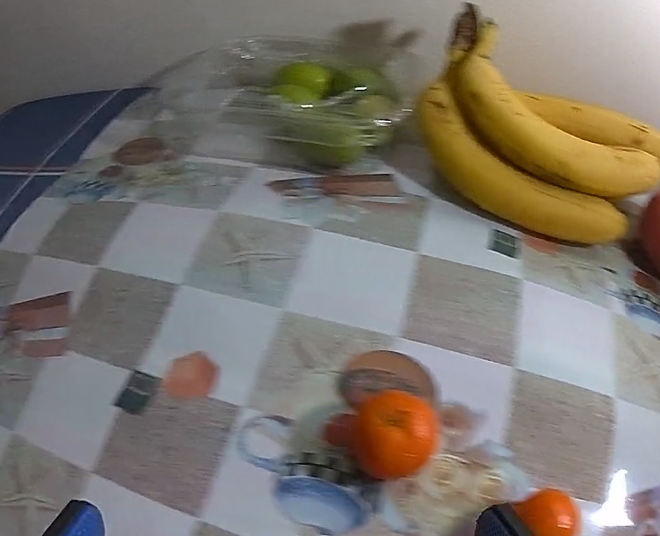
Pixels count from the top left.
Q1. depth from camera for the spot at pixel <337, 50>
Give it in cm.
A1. 37.8

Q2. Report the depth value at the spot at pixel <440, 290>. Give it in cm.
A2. 25.7

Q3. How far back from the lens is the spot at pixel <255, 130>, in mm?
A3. 341

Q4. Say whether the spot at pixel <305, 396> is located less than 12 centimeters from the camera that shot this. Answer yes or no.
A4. No.

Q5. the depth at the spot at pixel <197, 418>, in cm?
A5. 21.1

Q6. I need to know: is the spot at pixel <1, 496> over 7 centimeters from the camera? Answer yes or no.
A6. Yes.

